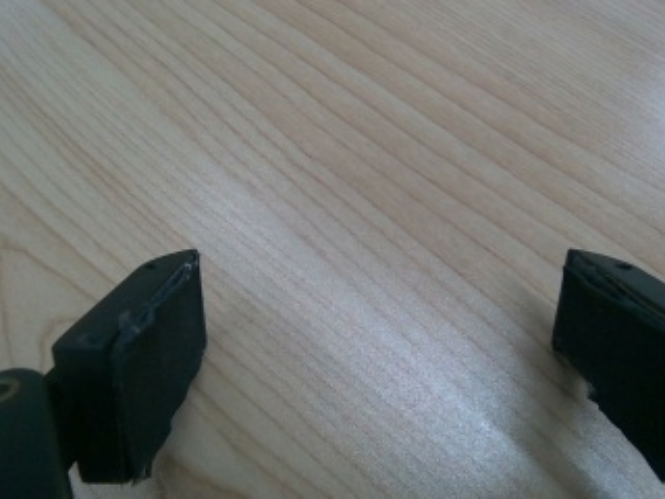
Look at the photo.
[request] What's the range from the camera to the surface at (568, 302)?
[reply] Somewhere near 83 millimeters.
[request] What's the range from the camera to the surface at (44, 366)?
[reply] Somewhere near 102 millimeters.
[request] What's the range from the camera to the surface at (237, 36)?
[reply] Somewhere near 155 millimeters.
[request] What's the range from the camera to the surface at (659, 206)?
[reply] Somewhere near 118 millimeters.
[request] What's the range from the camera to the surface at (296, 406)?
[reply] Somewhere near 97 millimeters.
